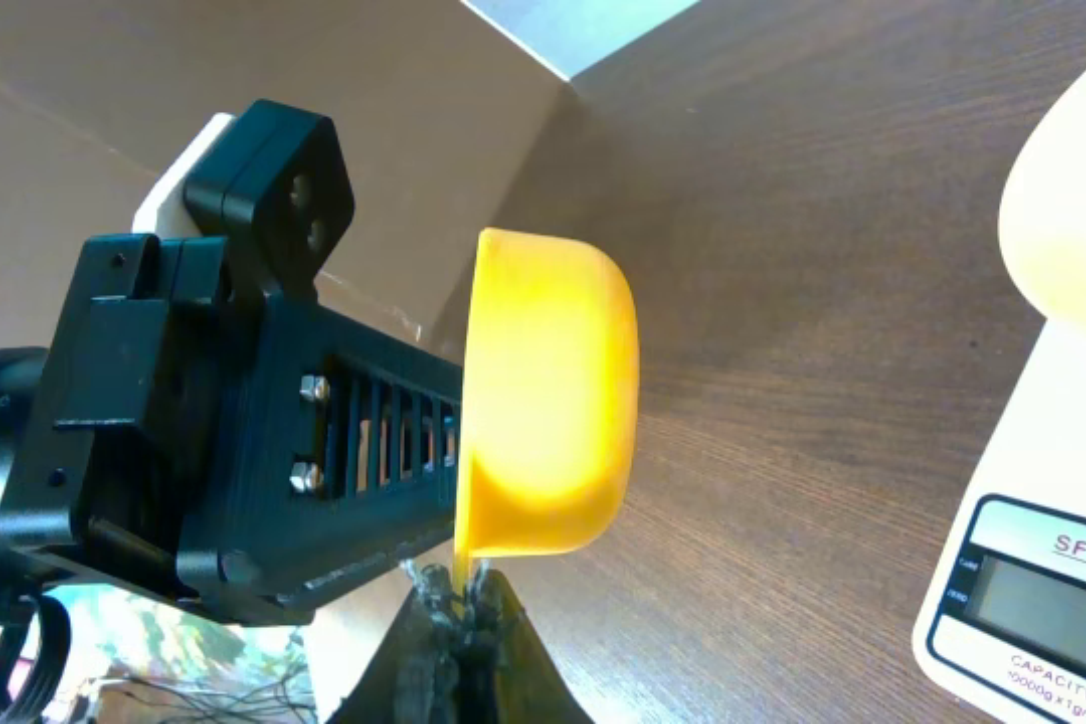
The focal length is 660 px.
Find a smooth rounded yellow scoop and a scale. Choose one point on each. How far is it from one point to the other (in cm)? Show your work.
Smooth rounded yellow scoop: pixel (550, 363), depth ≈ 9.6 cm
Scale: pixel (1020, 614), depth ≈ 19.0 cm
Offset across the image ≈ 16.7 cm
Depth offset = 19.0 − 9.6 = 9.4 cm
Straight-line distance = √(offset across the image² + depth offset²) = √(16.7² + 9.4²) = 19.2 cm
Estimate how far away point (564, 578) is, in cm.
40.2
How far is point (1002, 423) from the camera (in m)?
0.215
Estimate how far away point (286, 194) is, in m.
0.180
